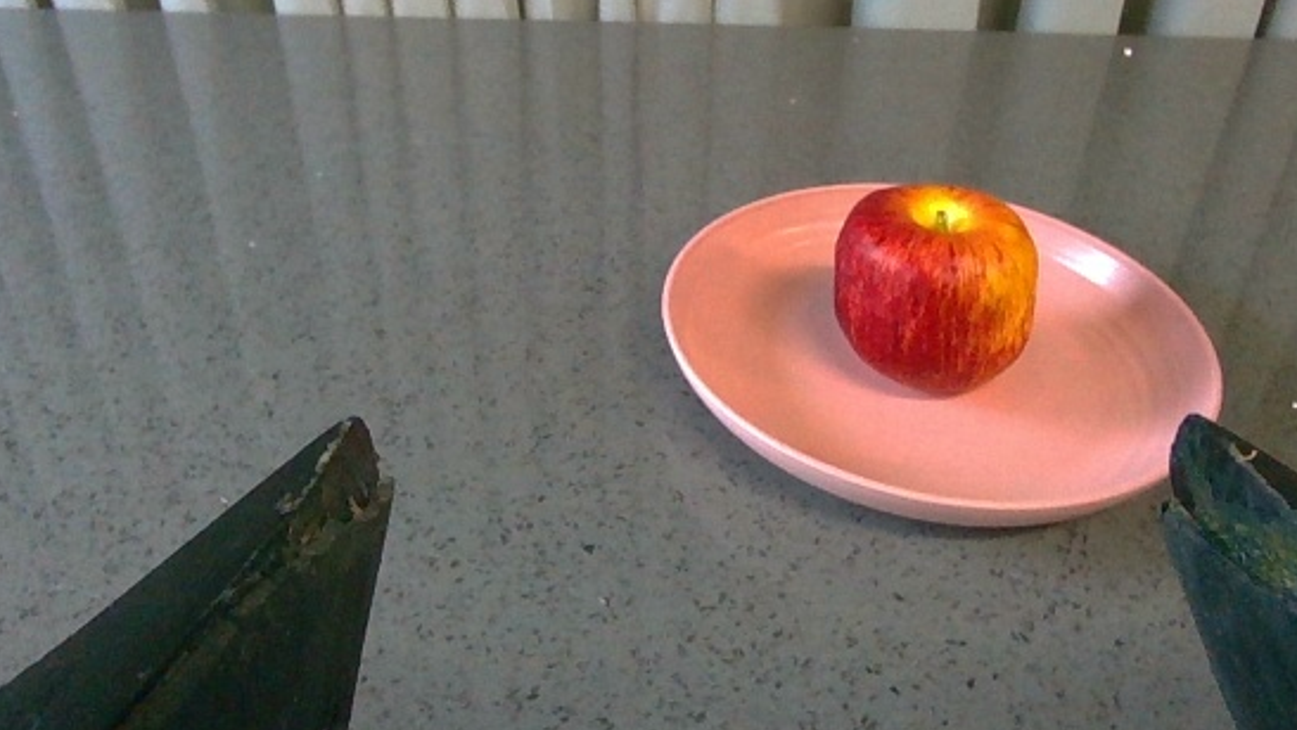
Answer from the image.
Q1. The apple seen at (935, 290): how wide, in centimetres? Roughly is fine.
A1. around 7 cm

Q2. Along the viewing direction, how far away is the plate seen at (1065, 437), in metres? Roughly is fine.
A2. around 0.32 m

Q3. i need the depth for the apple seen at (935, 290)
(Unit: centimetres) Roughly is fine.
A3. around 30 cm

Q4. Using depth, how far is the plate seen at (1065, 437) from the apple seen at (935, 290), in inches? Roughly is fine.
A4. around 3 in

